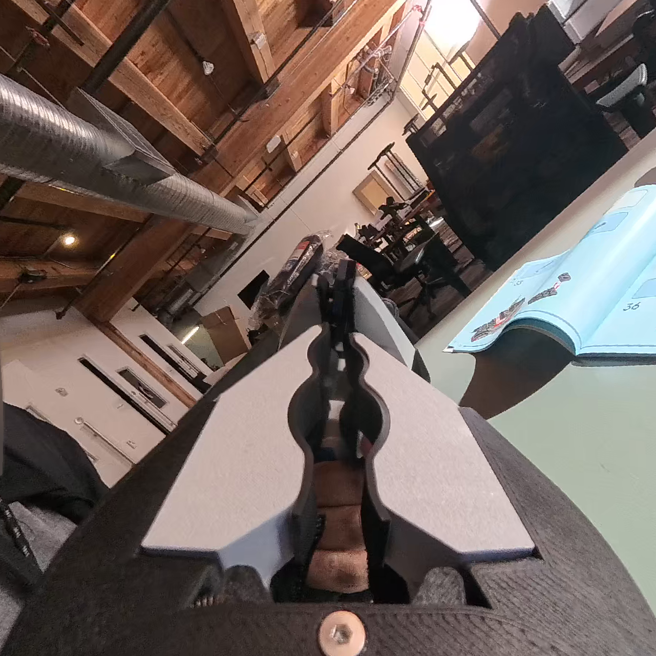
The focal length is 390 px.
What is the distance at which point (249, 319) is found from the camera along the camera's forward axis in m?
1.988

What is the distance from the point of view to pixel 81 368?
492.3cm

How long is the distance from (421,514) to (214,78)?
5.667 meters

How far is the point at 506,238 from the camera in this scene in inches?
51.91

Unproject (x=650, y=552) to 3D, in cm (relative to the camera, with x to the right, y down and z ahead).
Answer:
(11.5, 8.1, 12.8)

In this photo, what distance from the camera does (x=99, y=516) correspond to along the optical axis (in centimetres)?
6.7

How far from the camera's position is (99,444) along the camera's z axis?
4.313 metres

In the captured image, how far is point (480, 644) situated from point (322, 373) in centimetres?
8.9

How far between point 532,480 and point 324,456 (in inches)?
5.38

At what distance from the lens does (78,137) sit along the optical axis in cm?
256.0

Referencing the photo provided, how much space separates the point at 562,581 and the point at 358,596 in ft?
0.584

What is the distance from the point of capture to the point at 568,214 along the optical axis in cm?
44.7

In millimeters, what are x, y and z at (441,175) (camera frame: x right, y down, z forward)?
(390, -502, 1386)

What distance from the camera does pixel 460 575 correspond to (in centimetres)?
5.8

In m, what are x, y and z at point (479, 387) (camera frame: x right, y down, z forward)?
(0.120, 0.050, 0.303)

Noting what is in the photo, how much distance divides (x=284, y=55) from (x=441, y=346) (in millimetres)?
6016

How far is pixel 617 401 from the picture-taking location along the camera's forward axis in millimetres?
192
